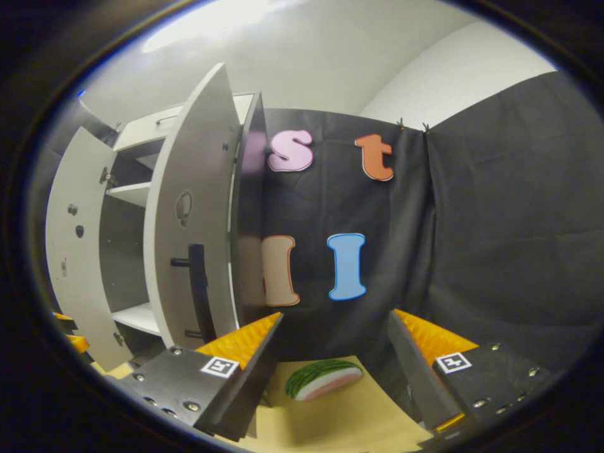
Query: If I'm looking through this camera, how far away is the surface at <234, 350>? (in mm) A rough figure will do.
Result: ~91 mm
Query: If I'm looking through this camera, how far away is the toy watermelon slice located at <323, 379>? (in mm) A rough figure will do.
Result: ~498 mm
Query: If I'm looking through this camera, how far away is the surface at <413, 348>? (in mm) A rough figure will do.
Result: ~78 mm
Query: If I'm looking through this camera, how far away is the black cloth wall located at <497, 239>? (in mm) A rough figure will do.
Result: ~470 mm
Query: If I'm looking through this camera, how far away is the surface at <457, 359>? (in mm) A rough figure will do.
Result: ~52 mm
